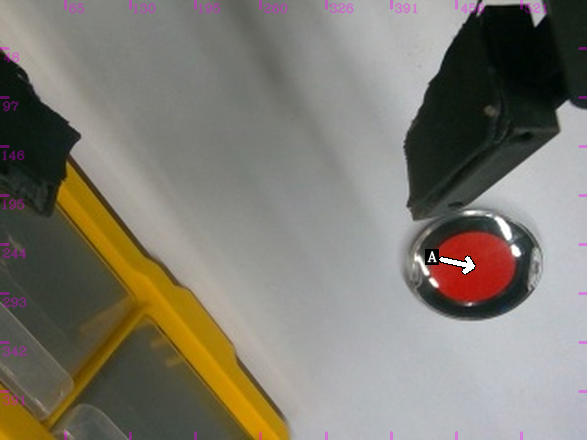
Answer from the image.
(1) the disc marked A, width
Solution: 6.2 centimetres
